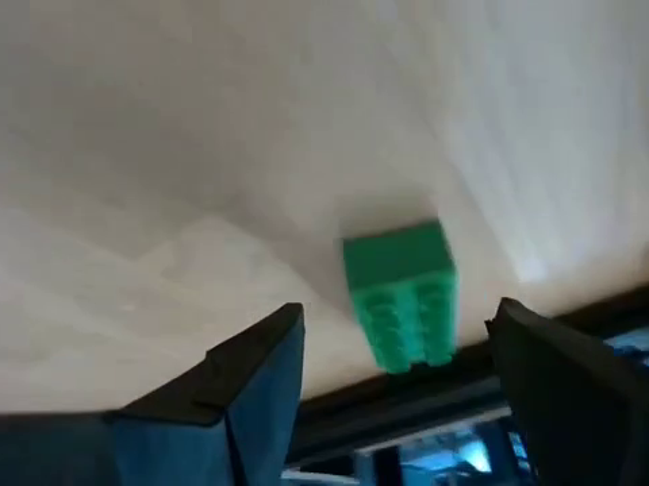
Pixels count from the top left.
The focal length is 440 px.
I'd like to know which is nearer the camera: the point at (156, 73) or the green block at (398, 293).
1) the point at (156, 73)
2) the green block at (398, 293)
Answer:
1) the point at (156, 73)
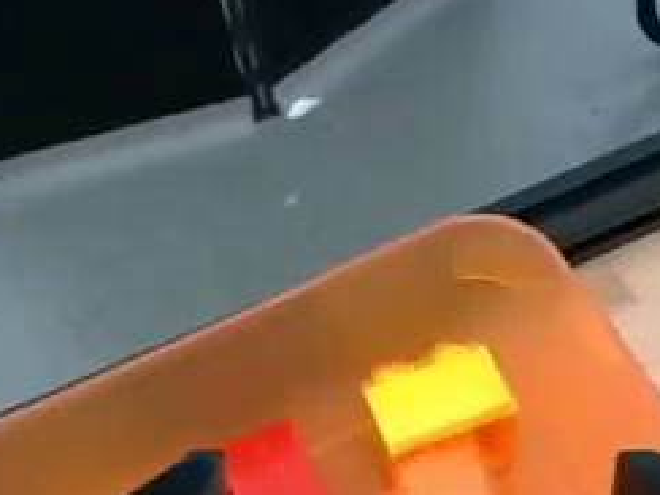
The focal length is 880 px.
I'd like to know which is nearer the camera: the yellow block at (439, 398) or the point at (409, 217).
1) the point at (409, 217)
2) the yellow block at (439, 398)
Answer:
2) the yellow block at (439, 398)
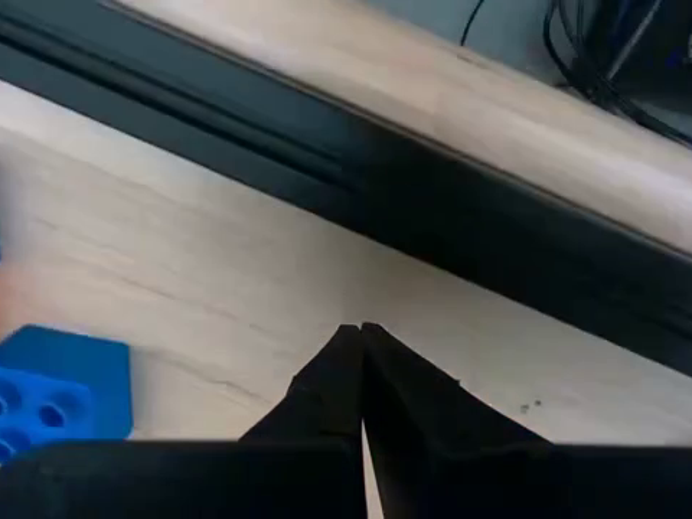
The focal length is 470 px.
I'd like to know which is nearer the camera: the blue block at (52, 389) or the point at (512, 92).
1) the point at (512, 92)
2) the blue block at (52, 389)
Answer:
1) the point at (512, 92)
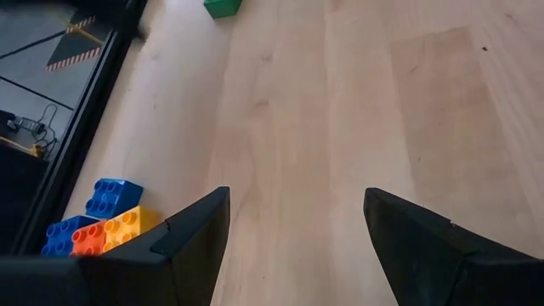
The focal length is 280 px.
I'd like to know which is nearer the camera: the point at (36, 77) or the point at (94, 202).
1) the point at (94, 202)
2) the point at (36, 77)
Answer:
1) the point at (94, 202)
